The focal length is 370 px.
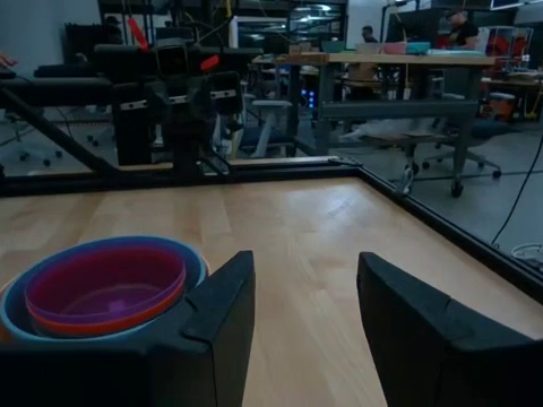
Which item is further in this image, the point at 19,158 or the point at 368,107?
the point at 19,158

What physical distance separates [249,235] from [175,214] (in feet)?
0.464

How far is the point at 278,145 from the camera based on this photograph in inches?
95.68

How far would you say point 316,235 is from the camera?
1.758 ft

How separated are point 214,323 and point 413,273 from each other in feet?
1.406

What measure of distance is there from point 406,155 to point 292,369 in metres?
3.446

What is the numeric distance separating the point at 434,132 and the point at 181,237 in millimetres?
2822

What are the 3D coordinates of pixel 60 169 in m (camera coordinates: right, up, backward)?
(-0.437, 0.071, -0.749)

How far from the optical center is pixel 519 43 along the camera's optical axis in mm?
4850

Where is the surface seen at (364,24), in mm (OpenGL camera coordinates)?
(1195, 2296, -4711)

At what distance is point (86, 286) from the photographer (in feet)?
1.077

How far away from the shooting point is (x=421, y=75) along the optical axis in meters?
2.691

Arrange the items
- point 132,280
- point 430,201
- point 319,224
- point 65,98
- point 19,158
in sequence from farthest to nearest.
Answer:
point 19,158
point 430,201
point 65,98
point 319,224
point 132,280

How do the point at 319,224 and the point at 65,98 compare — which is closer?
the point at 319,224

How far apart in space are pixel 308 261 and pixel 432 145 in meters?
3.601

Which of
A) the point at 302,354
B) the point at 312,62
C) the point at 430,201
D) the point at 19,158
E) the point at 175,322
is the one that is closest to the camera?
the point at 175,322

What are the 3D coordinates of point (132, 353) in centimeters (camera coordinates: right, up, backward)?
(-1.4, -1.5, -3.6)

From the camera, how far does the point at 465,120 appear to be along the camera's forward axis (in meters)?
2.747

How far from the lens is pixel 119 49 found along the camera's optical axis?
897mm

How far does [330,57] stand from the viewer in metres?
2.118

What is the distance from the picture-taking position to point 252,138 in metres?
2.279

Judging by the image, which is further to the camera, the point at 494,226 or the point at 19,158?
the point at 19,158

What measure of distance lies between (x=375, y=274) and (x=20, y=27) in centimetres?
572.5
